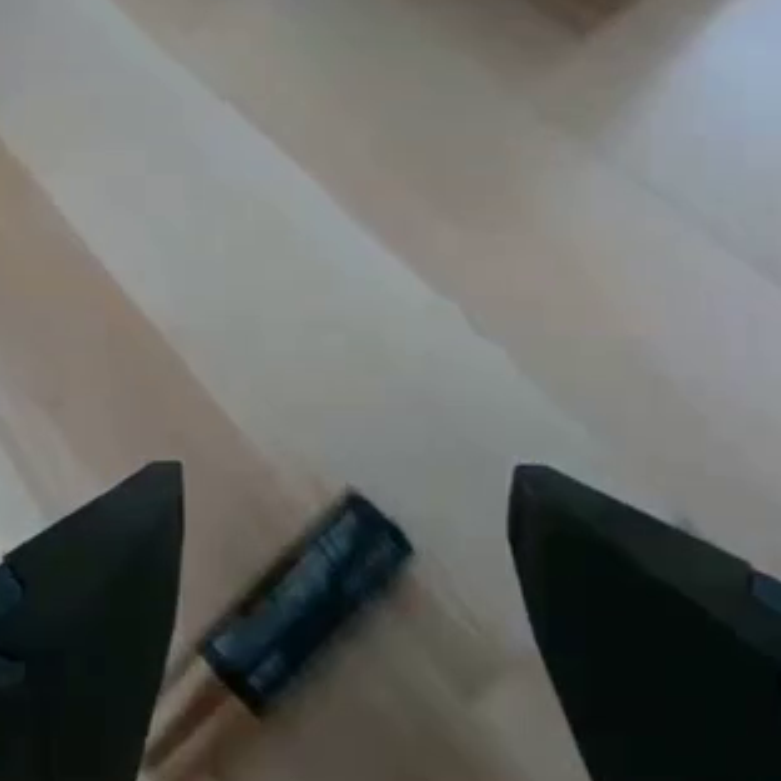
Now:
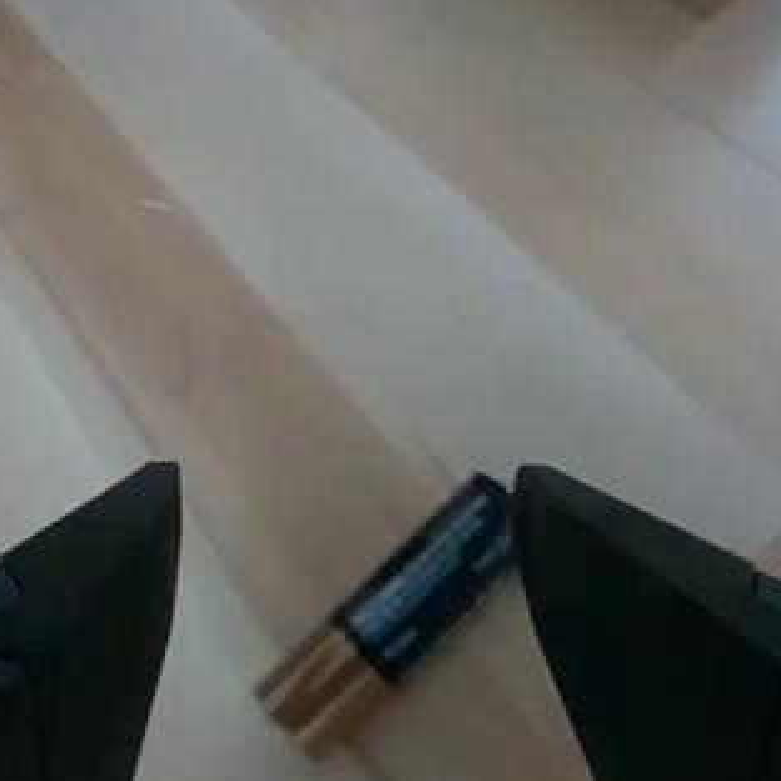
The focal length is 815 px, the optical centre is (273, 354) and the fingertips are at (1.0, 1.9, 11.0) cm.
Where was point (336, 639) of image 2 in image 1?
[199, 667]
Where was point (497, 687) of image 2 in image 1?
[374, 711]
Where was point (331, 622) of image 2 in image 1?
[195, 649]
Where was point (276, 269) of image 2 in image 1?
[156, 279]
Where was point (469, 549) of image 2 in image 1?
[337, 569]
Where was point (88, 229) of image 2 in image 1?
out of view
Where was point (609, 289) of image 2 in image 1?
[486, 304]
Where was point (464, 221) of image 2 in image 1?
[346, 235]
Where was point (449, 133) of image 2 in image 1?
[334, 146]
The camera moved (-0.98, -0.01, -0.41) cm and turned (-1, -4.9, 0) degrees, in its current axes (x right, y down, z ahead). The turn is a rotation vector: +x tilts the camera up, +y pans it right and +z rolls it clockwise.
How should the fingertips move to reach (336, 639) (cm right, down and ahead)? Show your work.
Same point in image 1: (199, 667)
Lens distortion: small
Without the rotation = (199, 667) rotated by (1, 4.9, 0) degrees = (269, 650)
Disparity in x = 269 − 336 = -67 px
Pixels from centre = 269 − 273 = -4 px
Depth = (focal length × move right − pixels from centre × move ahead) / disparity = (815 × (-0.98) − (-4) × (-0.41)) / (-67) = (-798.7 − 1.64) / (-67) = -800.34 / (-67) = 11.9 cm
Right of the camera = (x − centre x) × depth / focal length = (336 − 273) × 11.9 / 815 = 0.9 cm
Down from the camera = (y − centre y) × depth / focal length = (639 − 354) × 11.9 / 815 = 4.2 cm
Offset = (right, down, depth) − fingertips = (0.9, 4.2, 11.9) − (1.0, 1.9, 11.0) = (-0.1, 2.3, 0.9) cm
Would closing now pinch that exact spot? no
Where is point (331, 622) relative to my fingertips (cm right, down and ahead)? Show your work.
Same point in image 1: (195, 649)
Lens distortion: small
Without the rotation = (195, 649) rotated by (1, 4.9, 0) degrees = (265, 632)
Disparity in x = 265 − 331 = -66 px
Pixels from centre = 265 − 273 = -8 px
Depth = (focal length × move right − pixels from centre × move ahead) / disparity = (815 × (-0.98) − (-8) × (-0.41)) / (-66) = (-798.7 − 3.28) / (-66) = -801.98 / (-66) = 12.2 cm
Right of the camera = (x − centre x) × depth / focal length = (331 − 273) × 12.2 / 815 = 0.9 cm
Down from the camera = (y − centre y) × depth / focal length = (622 − 354) × 12.2 / 815 = 4.0 cm
Offset = (right, down, depth) − fingertips = (0.9, 4.0, 12.2) − (1.0, 1.9, 11.0) = (-0.1, 2.1, 1.2) cm
Would closing now pinch that exact spot? no
